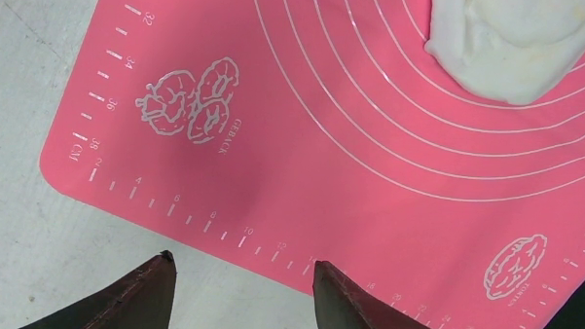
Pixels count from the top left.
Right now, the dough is 16.0 cm from the gripper tips.
